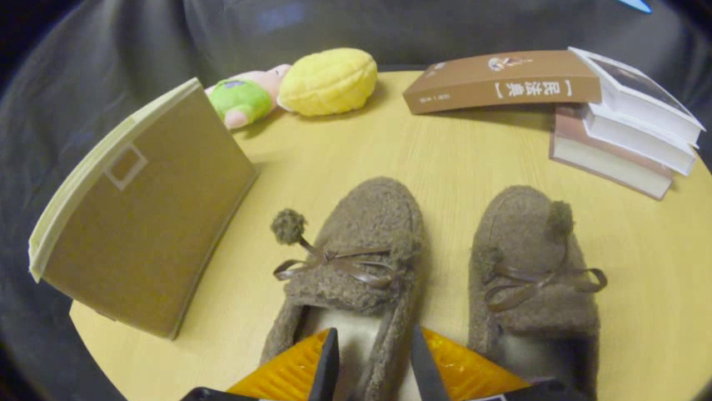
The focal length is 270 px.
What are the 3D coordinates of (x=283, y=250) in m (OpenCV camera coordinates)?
(-0.074, 0.056, 0.264)

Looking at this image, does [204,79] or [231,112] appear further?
[204,79]

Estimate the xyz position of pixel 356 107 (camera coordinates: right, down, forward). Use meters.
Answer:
(-0.001, -0.170, 0.414)

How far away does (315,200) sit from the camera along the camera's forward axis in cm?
30.3

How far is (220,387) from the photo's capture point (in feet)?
0.562

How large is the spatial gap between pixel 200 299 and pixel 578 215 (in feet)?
1.317

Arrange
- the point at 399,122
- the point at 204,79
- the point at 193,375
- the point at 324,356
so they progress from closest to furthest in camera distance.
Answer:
1. the point at 324,356
2. the point at 193,375
3. the point at 399,122
4. the point at 204,79

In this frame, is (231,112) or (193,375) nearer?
(193,375)

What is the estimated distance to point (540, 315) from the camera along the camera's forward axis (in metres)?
0.096

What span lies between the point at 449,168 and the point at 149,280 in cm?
33.7

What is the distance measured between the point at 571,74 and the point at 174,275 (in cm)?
50.5

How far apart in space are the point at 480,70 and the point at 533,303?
362 mm

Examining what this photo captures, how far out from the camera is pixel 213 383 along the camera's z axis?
0.574 ft

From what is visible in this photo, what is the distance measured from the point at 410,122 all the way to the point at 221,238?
30.3 cm

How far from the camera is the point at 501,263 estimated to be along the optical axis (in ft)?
0.417

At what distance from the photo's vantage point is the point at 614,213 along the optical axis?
18.5 cm

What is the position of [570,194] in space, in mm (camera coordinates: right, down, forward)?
(218, -14, 219)

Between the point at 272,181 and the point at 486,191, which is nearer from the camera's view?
the point at 486,191

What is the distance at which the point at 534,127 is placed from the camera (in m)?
0.299

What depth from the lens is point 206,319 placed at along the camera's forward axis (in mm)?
224

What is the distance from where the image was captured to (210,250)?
28.3cm

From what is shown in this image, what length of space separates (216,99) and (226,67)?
463mm

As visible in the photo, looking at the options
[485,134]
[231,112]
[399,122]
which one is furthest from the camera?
[231,112]
